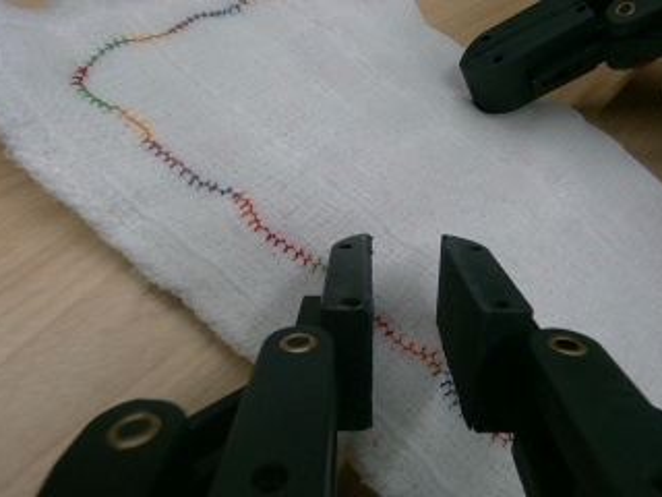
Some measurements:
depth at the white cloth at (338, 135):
0.132 meters
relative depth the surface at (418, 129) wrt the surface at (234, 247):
0.041 meters
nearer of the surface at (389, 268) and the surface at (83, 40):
The surface at (389, 268)
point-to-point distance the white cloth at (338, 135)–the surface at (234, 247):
0.051 meters
